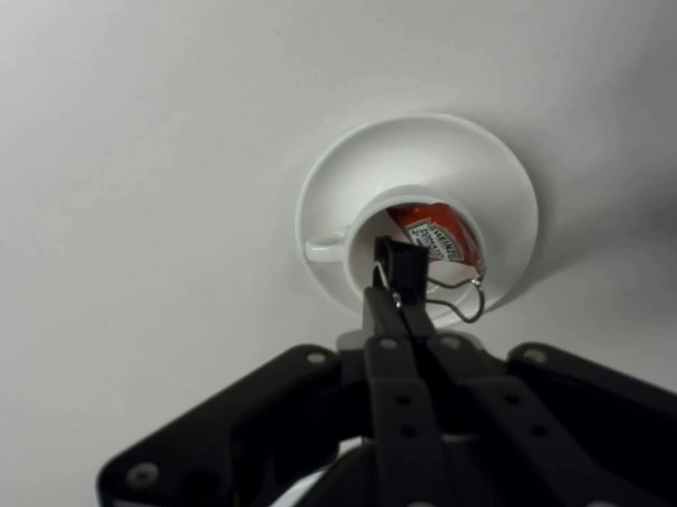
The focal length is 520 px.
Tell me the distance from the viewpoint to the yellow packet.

No yellow packet in view, so I can't say.

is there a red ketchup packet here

yes

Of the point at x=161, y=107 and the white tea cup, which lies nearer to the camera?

Going with the white tea cup.

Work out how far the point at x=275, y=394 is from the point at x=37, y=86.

Close to 25.9 centimetres.

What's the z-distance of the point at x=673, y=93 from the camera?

I'd estimate 24.5 centimetres.

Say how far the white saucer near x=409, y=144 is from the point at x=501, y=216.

approx 5.9 centimetres

